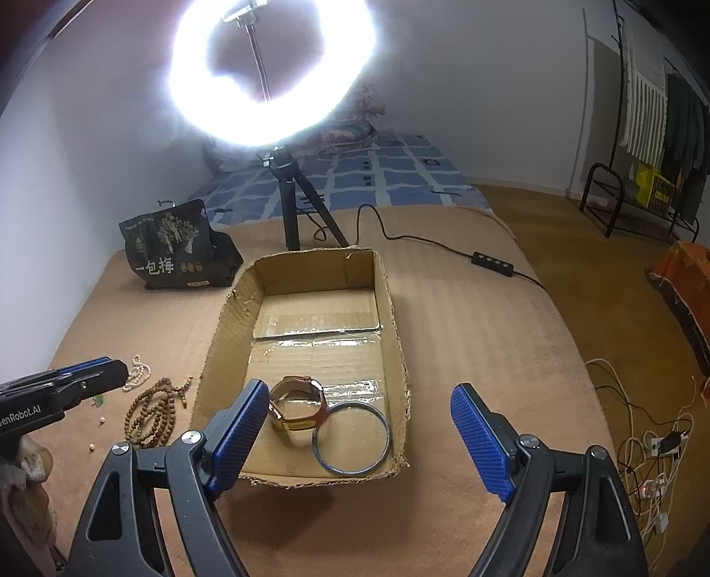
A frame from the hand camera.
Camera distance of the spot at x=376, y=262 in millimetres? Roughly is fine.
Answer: approximately 327 millimeters
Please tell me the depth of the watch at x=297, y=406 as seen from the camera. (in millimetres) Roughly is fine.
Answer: approximately 253 millimeters
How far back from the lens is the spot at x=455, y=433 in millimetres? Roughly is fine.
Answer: approximately 225 millimeters
